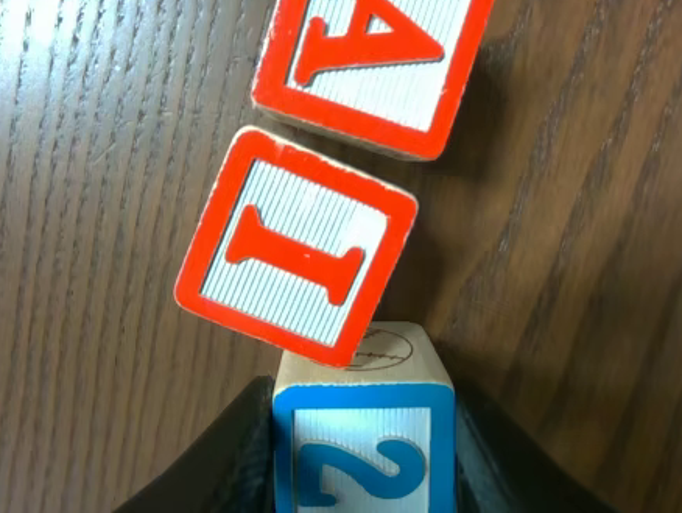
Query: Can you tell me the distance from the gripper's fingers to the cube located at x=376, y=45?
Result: Distance from the claw tips to the cube located at x=376, y=45 is estimated at 2.6 inches.
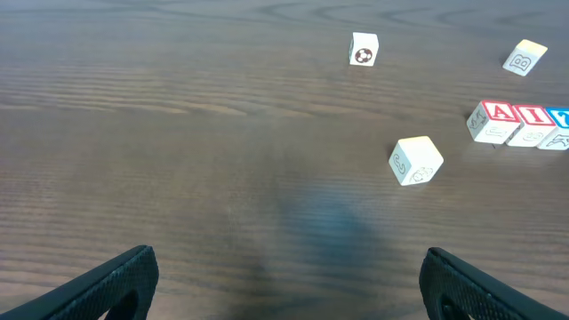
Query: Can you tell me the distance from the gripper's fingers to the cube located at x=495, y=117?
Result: Distance from the claw tips to the cube located at x=495, y=117 is estimated at 11.0 inches.
